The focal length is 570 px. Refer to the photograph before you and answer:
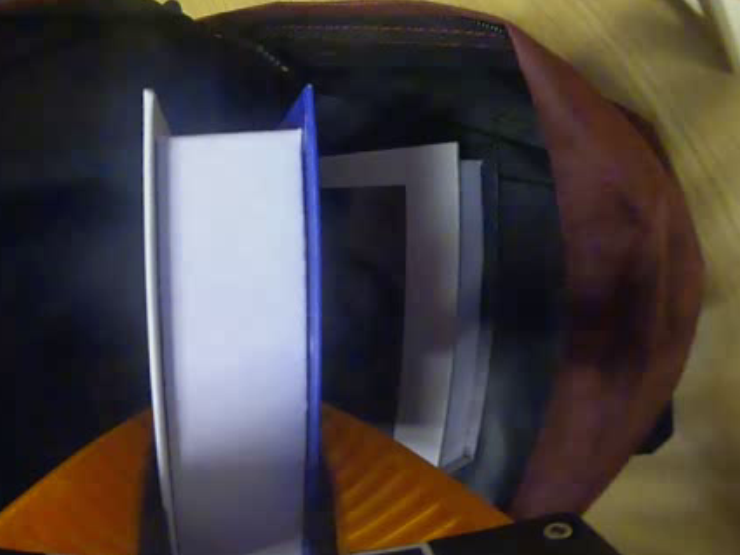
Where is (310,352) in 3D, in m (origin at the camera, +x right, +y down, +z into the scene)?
(-0.011, 0.017, 0.113)

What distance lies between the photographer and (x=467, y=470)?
260 mm

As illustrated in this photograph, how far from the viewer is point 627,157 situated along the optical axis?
170 mm

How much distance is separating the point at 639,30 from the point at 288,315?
7.94 inches

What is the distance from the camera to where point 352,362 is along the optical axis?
11.32 inches

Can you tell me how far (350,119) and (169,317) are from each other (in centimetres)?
19.2

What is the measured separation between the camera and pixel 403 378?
0.877 ft

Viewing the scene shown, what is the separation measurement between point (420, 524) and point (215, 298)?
65 millimetres

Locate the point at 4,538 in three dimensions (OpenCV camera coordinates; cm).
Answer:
(-5.7, 5.6, 7.3)

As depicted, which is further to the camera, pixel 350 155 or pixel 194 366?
pixel 350 155

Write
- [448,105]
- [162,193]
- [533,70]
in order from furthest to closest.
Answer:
[448,105]
[533,70]
[162,193]

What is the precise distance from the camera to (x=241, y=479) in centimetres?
11.4

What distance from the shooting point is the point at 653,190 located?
170mm

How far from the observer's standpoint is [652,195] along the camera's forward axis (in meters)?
0.170

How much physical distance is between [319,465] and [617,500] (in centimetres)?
19.4

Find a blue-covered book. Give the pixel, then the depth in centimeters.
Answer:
[228, 355], 11.0 centimeters

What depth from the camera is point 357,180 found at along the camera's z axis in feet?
0.889

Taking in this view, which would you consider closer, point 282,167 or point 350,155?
point 282,167

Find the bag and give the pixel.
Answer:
(612,270)
